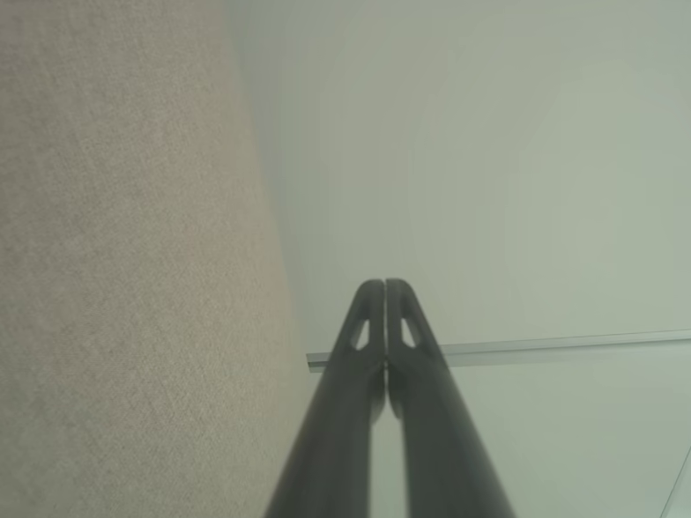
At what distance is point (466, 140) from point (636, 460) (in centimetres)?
87.2

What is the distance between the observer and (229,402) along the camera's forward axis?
1.031 feet

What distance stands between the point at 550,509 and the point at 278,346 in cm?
101.4

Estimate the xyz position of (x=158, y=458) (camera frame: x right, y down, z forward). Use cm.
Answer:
(-9.8, 10.5, 23.6)

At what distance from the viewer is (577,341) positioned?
2.856 feet

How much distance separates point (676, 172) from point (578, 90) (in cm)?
22.6

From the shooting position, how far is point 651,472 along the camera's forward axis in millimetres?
957

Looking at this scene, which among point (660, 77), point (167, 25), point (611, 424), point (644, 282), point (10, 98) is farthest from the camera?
point (611, 424)

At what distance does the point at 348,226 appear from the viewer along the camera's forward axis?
2.719 ft

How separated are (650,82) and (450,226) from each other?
0.39 metres

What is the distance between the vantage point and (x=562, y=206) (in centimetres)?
73.8

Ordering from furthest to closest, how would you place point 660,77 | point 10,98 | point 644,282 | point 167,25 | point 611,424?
point 611,424 > point 644,282 > point 660,77 > point 167,25 > point 10,98

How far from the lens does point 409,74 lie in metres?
0.68

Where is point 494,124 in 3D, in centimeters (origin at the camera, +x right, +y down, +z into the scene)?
(24.5, -22.3, 69.5)

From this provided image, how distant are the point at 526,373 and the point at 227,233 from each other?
83.6cm

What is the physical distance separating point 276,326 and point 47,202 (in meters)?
0.27

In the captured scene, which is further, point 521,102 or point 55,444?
point 521,102

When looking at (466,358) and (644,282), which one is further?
(466,358)

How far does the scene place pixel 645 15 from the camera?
571 millimetres

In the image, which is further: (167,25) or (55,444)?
(167,25)

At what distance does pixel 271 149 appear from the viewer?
2.517 feet

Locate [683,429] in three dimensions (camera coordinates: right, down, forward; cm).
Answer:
(76.7, 39.1, 89.2)

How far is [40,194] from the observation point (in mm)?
179
